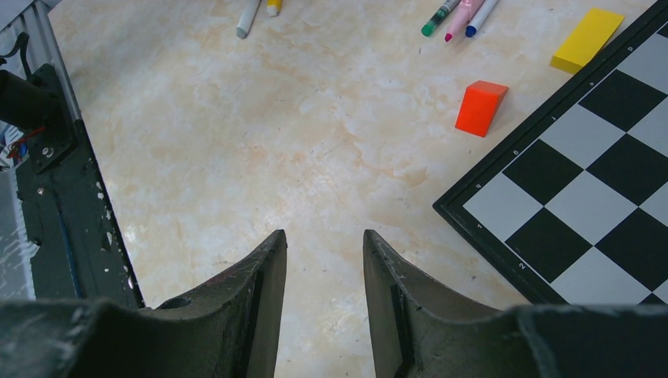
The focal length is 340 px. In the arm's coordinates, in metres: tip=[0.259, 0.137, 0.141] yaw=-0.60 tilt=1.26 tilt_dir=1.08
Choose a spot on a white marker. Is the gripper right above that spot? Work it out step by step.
White marker: pixel (476, 23)
Spot straight below the gripper: (380, 276)
Error right in the image ~ 0.100 m
Error up in the image ~ 0.209 m
Image right, in the arm's axes = (cos(yaw), sin(yaw)) = (cos(-0.60), sin(-0.60)) = (0.825, -0.565)
Image up, in the arm's axes = (-sin(yaw), cos(yaw)) = (0.565, 0.825)
Move = error right * image right + error up * image up = 0.100 * (0.825, -0.565) + 0.209 * (0.565, 0.825) = (0.201, 0.116) m
Target = tip + move = (0.259, 0.137) + (0.201, 0.116) = (0.460, 0.253) m
Distance to move = sqrt(0.201**2 + 0.116**2) = 0.232 m
Lined up (within 0.02 m)? 0.232 >= 0.02, so no
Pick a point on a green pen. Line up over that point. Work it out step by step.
Green pen: pixel (432, 25)
Spot straight below the gripper: (380, 276)
Error right in the image ~ 0.063 m
Error up in the image ~ 0.221 m
Image right, in the arm's axes = (cos(yaw), sin(yaw)) = (cos(-0.60), sin(-0.60)) = (0.825, -0.565)
Image up, in the arm's axes = (-sin(yaw), cos(yaw)) = (0.565, 0.825)
Move = error right * image right + error up * image up = 0.063 * (0.825, -0.565) + 0.221 * (0.565, 0.825) = (0.177, 0.147) m
Target = tip + move = (0.259, 0.137) + (0.177, 0.147) = (0.436, 0.284) m
Distance to move = sqrt(0.177**2 + 0.147**2) = 0.230 m
Lined up already (within 0.02 m)? 0.230 >= 0.02, so no
